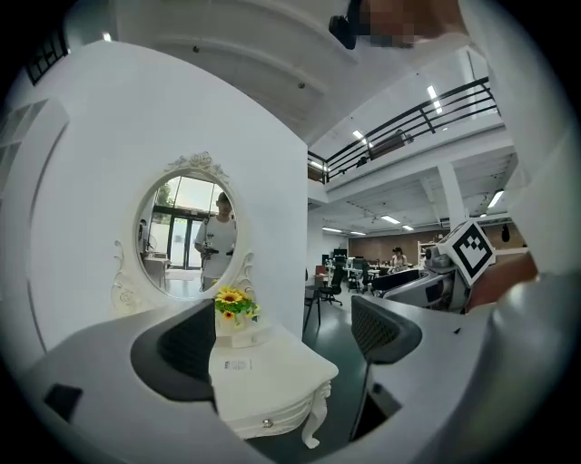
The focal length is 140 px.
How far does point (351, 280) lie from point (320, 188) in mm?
3533

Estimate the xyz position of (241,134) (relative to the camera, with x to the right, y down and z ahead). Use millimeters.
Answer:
(-271, -575, 689)

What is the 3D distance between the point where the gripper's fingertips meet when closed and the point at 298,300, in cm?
78.8

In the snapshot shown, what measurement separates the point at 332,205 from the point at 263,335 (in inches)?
131.47

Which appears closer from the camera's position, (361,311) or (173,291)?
(361,311)

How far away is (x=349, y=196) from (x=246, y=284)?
9.352 feet

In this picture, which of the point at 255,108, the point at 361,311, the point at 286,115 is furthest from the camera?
the point at 286,115

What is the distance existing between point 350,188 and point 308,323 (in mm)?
2739

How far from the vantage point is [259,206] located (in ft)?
2.33

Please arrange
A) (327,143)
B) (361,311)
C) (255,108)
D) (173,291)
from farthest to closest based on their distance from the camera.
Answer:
(327,143) > (255,108) > (173,291) > (361,311)

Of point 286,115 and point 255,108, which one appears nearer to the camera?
point 255,108

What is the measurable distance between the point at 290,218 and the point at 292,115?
17.050 ft

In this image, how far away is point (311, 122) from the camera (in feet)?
12.94

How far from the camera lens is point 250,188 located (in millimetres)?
691

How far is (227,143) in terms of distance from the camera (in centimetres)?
63.5

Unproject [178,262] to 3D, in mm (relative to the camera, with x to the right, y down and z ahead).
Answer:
(-474, 136, 493)

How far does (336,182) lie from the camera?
2.93 meters

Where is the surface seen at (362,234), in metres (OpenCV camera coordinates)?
(2.991, 0.127, 5.038)

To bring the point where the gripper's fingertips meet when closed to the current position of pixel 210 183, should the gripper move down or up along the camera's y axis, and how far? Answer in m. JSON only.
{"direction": "up", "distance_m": 0.284}

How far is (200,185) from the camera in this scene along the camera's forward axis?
1.844ft

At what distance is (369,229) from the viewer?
533.0 centimetres

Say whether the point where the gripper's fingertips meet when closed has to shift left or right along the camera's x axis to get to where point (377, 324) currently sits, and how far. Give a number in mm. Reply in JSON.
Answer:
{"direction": "right", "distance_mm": 36}

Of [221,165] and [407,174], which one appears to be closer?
[221,165]

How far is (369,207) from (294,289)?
3916 mm

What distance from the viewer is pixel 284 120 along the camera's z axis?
14.031ft

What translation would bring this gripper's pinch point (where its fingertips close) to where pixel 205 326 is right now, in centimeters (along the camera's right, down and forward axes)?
(-5.5, 0.1, -4.9)

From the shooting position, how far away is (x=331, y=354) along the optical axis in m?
1.22
